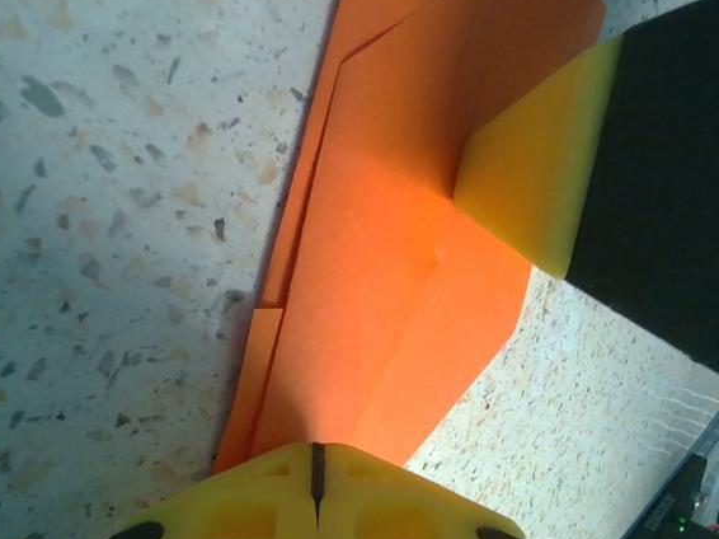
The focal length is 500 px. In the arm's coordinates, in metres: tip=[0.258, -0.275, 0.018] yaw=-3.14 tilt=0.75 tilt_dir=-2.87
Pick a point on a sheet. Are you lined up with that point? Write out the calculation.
Sheet: pixel (389, 275)
Going straight down, the gripper lands at: (289, 448)
Error right in the picture ≈ 0.025 m
Error up in the picture ≈ 0.033 m
Picture right, in the arm's axes = (cos(yaw), sin(yaw)) = (cos(-3.14), sin(-3.14)) = (-1.000, -0.002)
Picture up, in the arm's axes = (-sin(yaw), cos(yaw)) = (0.002, -1.000)
Move = error right * picture right + error up * picture up = 0.025 * (-1.000, -0.002) + 0.033 * (0.002, -1.000) = (-0.025, -0.033) m
Target = tip + move = (0.258, -0.275) + (-0.025, -0.033) = (0.233, -0.308) m
Length of the move = sqrt((-0.025)^2 + (-0.033)^2) = 0.041 m
Lined up (within 0.02 m)? 0.041 >= 0.02, so no
